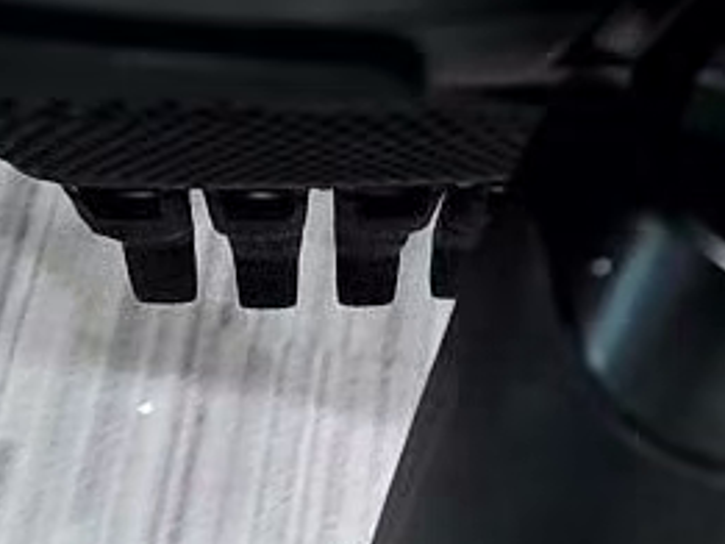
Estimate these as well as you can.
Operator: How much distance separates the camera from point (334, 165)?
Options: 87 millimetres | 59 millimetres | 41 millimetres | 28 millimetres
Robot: 87 millimetres
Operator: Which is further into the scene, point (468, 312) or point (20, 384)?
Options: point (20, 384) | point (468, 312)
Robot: point (20, 384)
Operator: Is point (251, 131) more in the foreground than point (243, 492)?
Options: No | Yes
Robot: Yes
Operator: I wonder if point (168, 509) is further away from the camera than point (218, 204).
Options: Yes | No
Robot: Yes
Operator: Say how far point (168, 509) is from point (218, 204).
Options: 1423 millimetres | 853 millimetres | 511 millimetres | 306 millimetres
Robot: 511 millimetres
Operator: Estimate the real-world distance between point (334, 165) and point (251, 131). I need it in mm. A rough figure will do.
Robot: 11 millimetres
